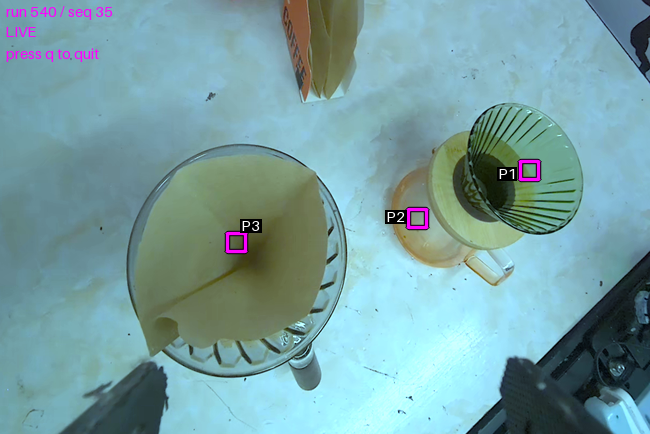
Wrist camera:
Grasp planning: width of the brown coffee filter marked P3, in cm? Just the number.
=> 9.3
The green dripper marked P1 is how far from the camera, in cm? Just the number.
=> 30.5
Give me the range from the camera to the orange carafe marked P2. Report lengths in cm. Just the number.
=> 34.2
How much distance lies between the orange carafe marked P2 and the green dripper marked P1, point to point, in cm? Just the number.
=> 10.3
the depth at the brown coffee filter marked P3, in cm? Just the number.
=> 23.4
